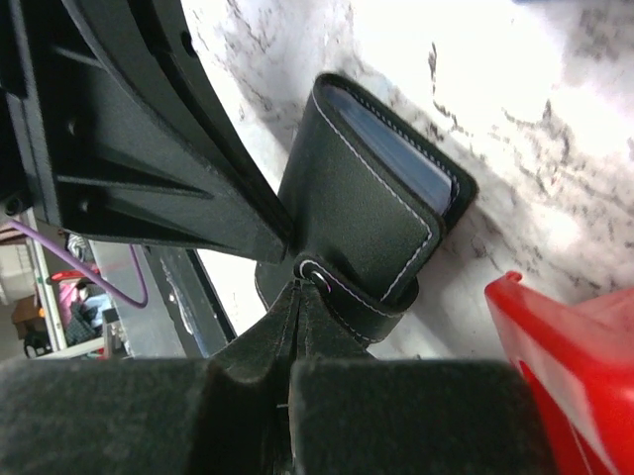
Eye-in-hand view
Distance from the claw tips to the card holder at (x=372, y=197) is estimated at 2.0 inches.
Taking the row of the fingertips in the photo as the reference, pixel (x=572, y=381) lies below it.
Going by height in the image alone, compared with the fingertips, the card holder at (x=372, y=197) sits higher.
